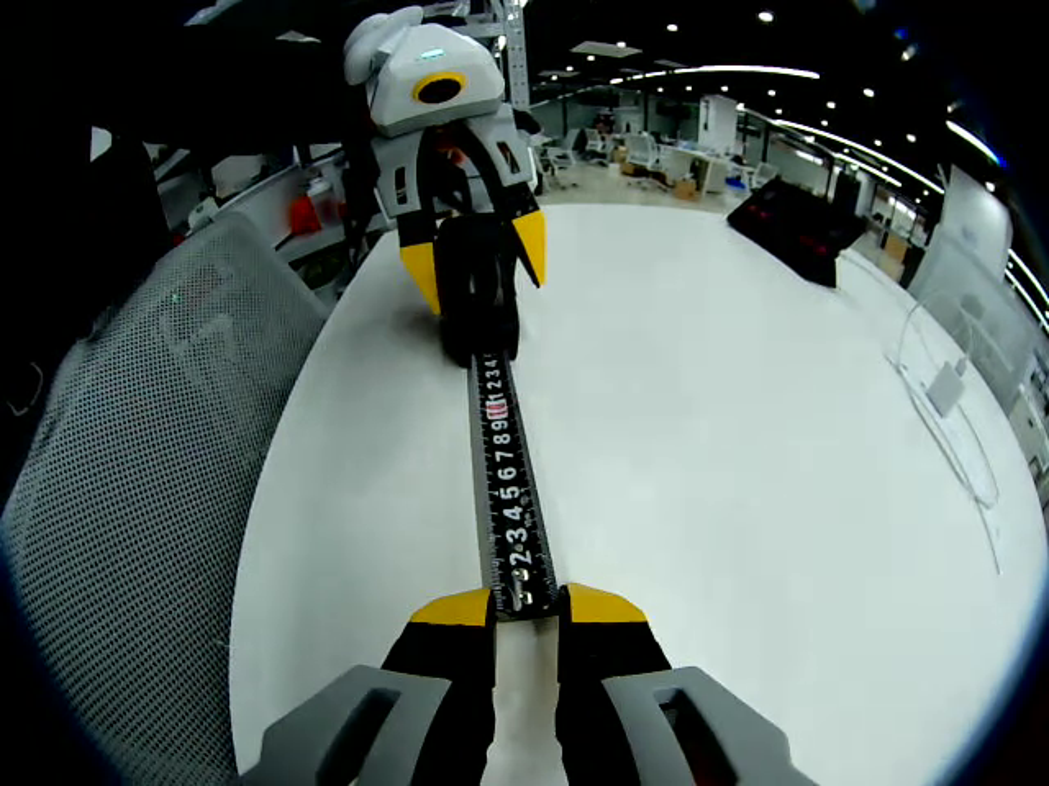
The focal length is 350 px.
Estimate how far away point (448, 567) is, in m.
0.131
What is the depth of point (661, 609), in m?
0.113
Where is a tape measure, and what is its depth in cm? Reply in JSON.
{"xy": [522, 582], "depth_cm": 11.7}
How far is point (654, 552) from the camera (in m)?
0.129
